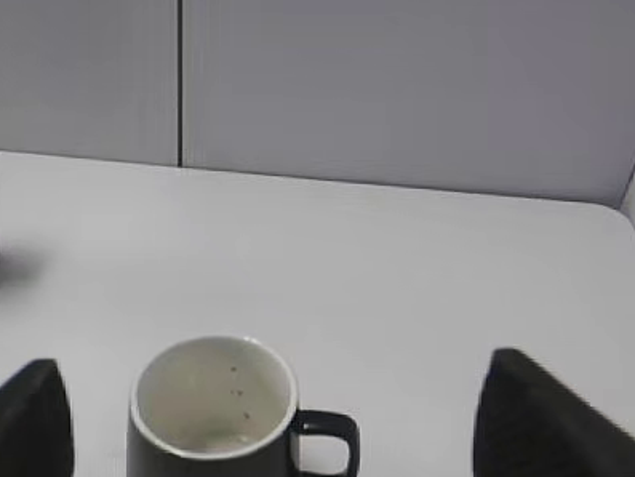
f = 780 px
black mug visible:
Yes.
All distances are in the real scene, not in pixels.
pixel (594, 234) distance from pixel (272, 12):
31cm.
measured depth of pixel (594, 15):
59cm.
